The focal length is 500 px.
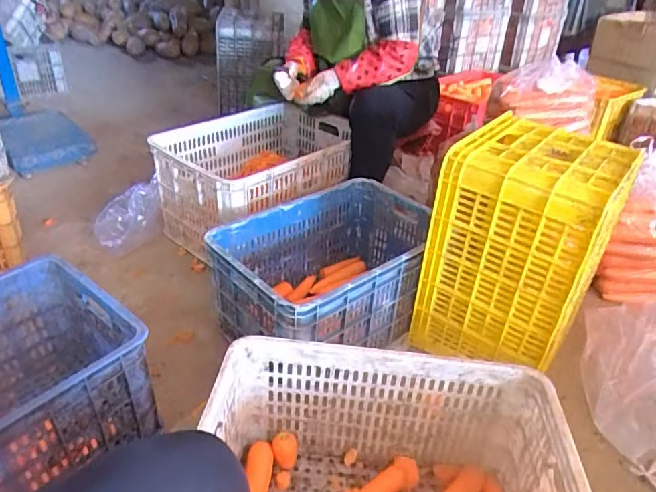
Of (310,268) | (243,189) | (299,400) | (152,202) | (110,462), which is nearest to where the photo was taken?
(110,462)

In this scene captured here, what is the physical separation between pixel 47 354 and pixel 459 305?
0.93m

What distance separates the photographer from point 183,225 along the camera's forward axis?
5.078 feet

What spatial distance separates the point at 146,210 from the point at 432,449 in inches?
46.96

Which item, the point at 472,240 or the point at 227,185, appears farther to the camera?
the point at 227,185

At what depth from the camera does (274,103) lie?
1.83m

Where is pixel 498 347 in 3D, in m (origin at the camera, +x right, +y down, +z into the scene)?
(0.373, 0.223, 1.088)

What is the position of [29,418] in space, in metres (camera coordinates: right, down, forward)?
(-0.454, 0.263, 0.758)

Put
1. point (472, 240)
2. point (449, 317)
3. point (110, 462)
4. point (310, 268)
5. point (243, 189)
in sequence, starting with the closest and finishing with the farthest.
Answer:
point (110, 462) → point (472, 240) → point (449, 317) → point (243, 189) → point (310, 268)

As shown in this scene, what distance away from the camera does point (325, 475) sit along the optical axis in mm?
930

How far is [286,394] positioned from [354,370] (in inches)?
5.62

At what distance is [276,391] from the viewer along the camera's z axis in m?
0.90

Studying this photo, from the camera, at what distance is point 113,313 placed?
3.056 feet

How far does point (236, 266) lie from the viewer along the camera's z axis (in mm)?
1067

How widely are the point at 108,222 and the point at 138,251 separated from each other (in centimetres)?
12.3

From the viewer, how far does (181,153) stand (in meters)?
1.65

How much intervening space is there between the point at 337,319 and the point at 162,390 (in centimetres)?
42.8

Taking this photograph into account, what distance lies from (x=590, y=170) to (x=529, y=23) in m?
1.67

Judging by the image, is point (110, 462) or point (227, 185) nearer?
point (110, 462)

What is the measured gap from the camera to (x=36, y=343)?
108.0cm

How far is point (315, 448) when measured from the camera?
0.96m

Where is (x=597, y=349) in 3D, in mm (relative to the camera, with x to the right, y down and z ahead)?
(675, 261, 1247)

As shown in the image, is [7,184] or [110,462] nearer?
[110,462]
